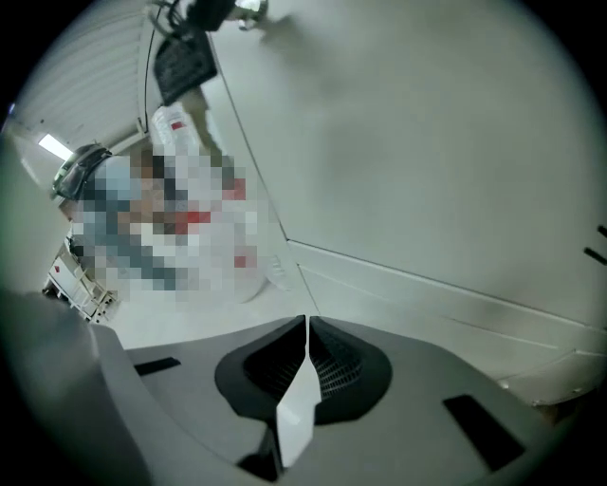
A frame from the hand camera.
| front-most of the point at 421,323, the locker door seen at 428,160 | the locker door seen at 428,160 |
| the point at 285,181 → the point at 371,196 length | 0.057 m |
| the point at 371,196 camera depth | 0.067 m |
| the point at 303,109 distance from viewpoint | 0.054 m |
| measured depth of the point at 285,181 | 0.093 m |
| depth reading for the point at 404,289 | 0.088 m |
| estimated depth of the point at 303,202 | 0.098 m |
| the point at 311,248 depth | 0.127 m |
